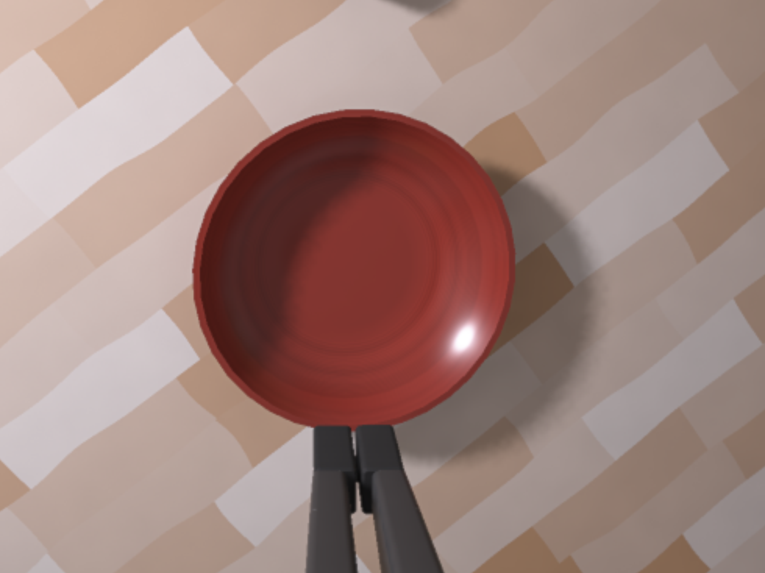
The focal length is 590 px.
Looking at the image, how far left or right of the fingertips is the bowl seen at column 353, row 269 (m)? Close to 0.012 m to the right.
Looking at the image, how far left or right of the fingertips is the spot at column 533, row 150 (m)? Close to 0.098 m to the right.
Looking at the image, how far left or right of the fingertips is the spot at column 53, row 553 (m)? Close to 0.128 m to the left.
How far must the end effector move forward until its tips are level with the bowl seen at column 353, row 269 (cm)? It's 14.1 cm.
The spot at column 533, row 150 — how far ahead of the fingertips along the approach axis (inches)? 6.4 in along the approach axis.
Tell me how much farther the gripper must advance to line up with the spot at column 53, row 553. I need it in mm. Around 113 mm to go.
